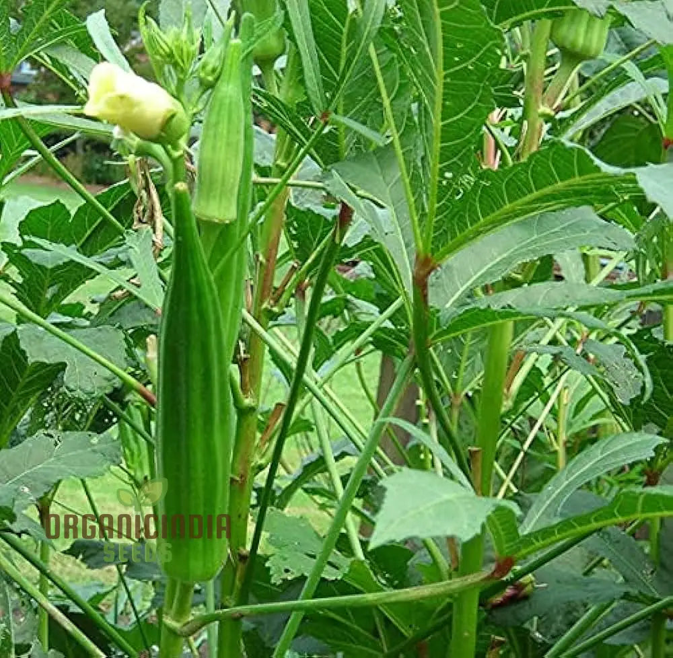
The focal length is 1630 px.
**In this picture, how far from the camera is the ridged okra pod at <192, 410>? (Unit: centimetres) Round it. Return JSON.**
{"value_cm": 78}

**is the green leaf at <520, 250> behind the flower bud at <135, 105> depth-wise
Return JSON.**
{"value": true}

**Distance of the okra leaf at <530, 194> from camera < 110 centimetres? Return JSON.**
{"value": true}

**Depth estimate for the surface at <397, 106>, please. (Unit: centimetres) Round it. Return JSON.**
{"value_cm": 83}

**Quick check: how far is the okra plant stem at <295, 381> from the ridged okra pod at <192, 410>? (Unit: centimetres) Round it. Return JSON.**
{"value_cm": 8}

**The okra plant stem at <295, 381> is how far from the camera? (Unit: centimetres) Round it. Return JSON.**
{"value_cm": 84}

